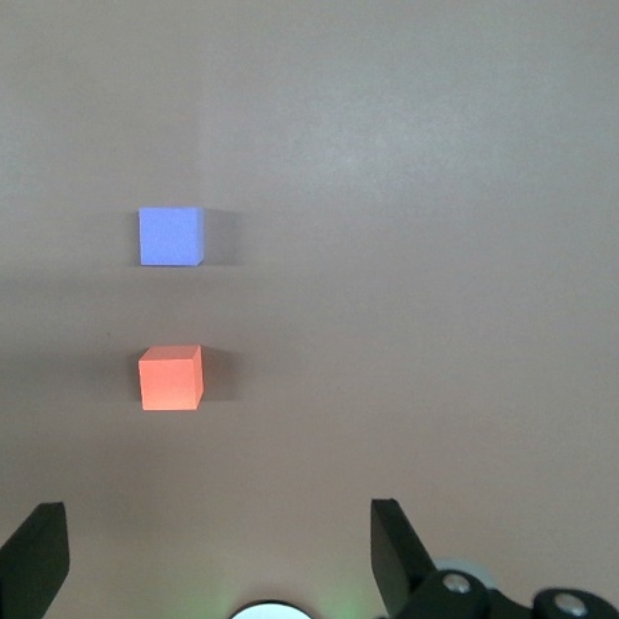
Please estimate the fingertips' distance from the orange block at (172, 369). roughly 42.2 cm
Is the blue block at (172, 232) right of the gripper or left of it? left
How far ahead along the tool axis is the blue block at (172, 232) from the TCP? roughly 39.0 cm
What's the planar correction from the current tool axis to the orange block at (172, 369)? left: 7.6 cm, then down: 4.2 cm
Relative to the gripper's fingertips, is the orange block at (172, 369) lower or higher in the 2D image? higher
